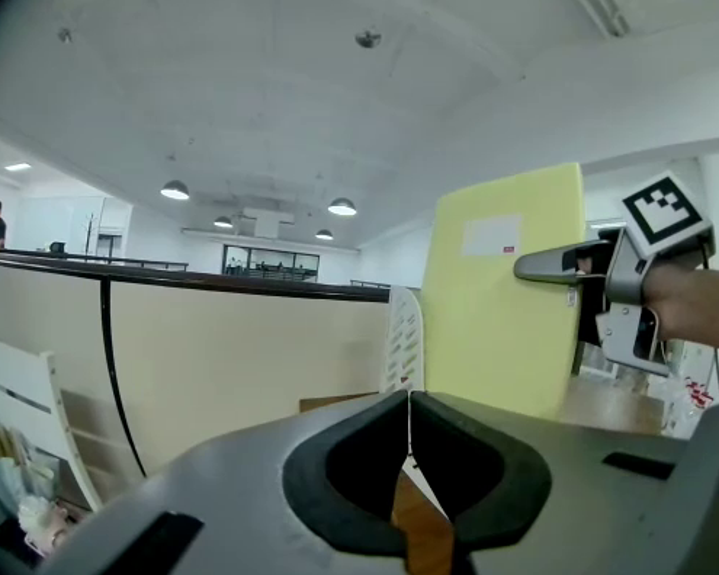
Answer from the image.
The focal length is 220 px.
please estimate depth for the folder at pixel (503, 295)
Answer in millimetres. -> 217 millimetres
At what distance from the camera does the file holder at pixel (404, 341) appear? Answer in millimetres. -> 336 millimetres
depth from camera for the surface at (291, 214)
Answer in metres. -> 5.932 metres
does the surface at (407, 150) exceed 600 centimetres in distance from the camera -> no
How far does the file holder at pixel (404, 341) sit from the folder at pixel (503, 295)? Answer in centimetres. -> 17.1 centimetres
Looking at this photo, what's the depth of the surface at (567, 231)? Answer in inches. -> 6.4 inches
